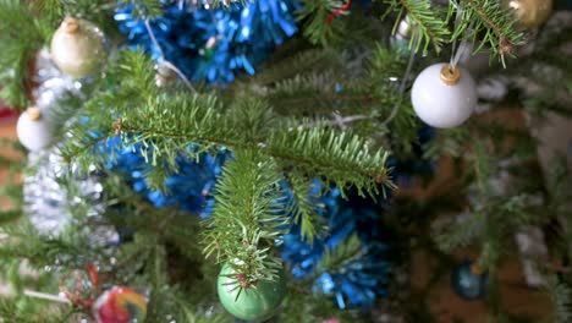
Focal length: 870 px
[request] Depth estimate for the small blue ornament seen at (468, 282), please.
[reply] 124.2 cm
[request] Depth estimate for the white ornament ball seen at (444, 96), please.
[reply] 77.6 cm
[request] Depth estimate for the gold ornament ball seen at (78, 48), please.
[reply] 87.8 cm
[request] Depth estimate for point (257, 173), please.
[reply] 74.7 cm
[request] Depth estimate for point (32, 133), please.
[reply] 94.0 cm
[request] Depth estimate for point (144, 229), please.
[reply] 100.6 cm
